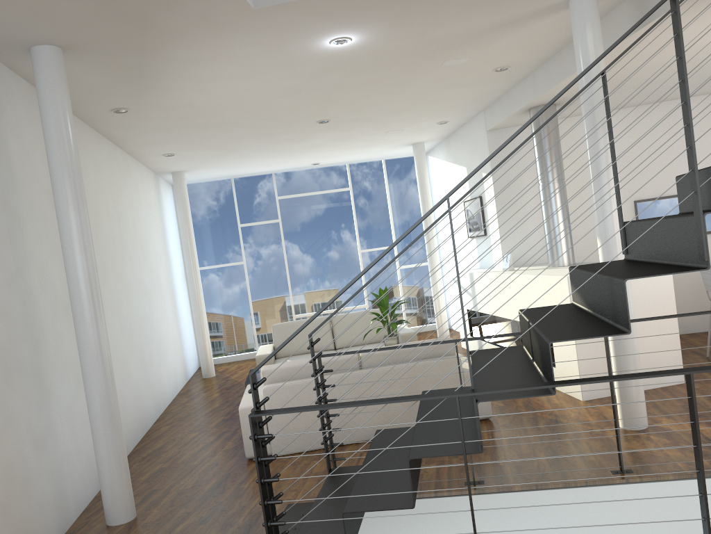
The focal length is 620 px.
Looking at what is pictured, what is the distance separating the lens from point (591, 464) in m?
3.03

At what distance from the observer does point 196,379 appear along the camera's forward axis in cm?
714

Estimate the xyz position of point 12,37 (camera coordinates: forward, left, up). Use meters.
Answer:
(2.86, 1.59, 1.14)

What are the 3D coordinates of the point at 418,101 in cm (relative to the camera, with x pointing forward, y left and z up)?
(526, -54, 155)

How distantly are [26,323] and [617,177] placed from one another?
9.32 feet

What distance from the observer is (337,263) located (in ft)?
27.5

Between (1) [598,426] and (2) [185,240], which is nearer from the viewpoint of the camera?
(1) [598,426]

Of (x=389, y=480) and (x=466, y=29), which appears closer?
(x=389, y=480)

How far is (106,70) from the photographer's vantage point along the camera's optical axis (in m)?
3.47

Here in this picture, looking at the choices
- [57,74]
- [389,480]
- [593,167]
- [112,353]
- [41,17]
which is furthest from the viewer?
[112,353]

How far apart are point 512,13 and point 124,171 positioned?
362 centimetres

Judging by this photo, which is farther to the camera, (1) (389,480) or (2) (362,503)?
(1) (389,480)

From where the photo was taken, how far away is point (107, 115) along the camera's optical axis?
14.4 feet

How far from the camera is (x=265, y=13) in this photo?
9.82 ft

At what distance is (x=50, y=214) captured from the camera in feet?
11.6

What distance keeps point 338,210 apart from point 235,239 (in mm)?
1432

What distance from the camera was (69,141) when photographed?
120 inches

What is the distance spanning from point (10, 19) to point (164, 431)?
10.6ft

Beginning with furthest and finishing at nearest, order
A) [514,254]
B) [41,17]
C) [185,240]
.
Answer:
[185,240]
[514,254]
[41,17]

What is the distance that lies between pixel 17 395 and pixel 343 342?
3.98 meters

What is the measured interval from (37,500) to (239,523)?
931 millimetres

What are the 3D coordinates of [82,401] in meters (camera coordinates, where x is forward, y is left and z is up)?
(3.62, 1.60, -0.70)

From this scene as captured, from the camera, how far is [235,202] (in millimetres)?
8154
